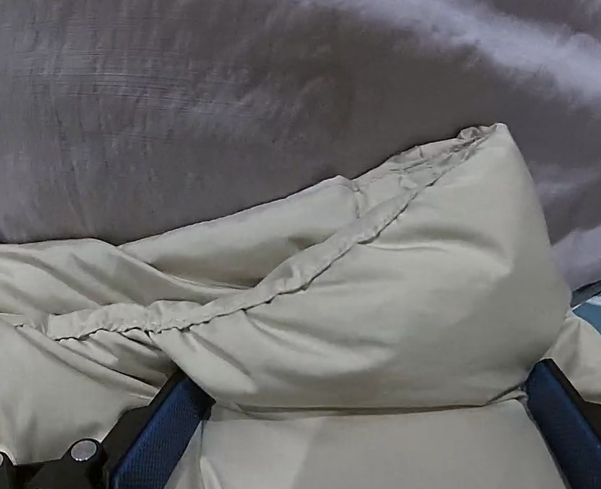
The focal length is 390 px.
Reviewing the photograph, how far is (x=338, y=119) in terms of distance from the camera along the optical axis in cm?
8.8

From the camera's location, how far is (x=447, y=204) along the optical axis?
0.078 metres

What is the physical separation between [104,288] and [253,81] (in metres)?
0.070

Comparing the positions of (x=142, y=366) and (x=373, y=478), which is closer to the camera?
(x=373, y=478)

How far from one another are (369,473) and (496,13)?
123mm

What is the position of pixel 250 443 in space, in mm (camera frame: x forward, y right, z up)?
(87, -14, -49)

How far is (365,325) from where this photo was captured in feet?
0.258

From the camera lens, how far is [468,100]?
0.089 m

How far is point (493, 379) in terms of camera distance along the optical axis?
0.085 meters

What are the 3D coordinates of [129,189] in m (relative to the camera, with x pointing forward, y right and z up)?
(0.088, -0.043, 0.014)

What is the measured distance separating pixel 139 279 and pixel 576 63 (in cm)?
15.0

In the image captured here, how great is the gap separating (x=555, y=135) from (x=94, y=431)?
0.166 meters

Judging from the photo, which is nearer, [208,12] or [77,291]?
[208,12]

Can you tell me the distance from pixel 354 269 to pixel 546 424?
6.4 cm

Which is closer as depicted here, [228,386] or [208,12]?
[208,12]

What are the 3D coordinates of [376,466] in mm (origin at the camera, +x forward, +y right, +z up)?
(77, 16, -51)

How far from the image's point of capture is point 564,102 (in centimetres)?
9.3

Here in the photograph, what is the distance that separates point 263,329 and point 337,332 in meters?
0.017

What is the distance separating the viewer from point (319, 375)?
0.267ft

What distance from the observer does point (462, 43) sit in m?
0.081

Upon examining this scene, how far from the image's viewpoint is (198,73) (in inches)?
2.86
